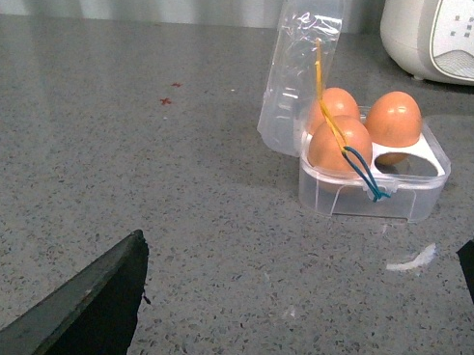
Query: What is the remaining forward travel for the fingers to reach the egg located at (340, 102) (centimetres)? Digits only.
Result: 18.9
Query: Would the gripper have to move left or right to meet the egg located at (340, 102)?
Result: right
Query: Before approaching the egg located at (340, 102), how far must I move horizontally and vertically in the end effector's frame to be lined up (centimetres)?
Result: right by 4.3, down by 3.3
